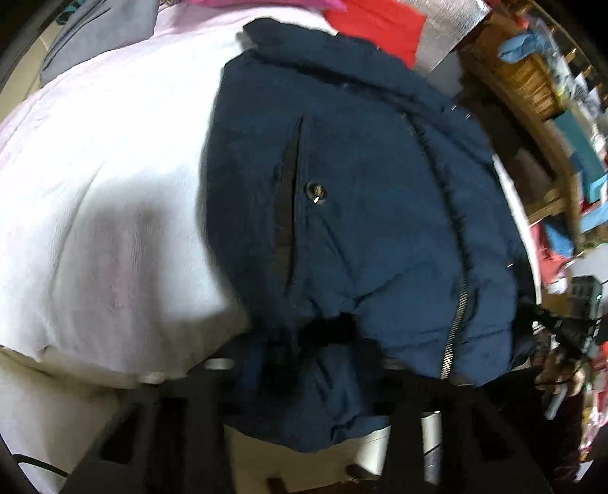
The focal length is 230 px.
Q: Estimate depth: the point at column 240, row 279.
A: 10.6 cm
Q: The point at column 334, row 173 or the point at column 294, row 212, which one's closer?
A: The point at column 294, row 212
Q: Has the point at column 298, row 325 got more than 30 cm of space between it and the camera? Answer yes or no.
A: No
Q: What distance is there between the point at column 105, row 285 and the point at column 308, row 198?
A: 12.7 cm
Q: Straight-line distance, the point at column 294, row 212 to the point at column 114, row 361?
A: 12.9 cm
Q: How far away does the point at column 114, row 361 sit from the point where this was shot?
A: 8.4 cm
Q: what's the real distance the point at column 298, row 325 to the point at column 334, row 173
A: 9.8 cm
